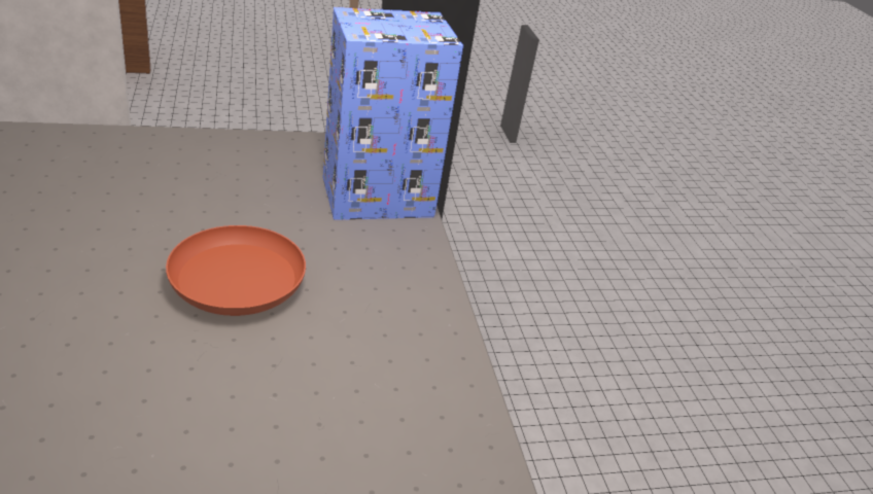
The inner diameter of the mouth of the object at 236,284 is 0.138 m.
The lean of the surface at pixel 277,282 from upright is 90°.
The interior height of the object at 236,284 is 0.018 m.
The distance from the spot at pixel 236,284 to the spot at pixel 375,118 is 0.240 m.
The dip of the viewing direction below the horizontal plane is 35°.
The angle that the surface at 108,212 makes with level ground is 0°.
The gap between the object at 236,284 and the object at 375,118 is 0.091 m.
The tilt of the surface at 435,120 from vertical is 0°.
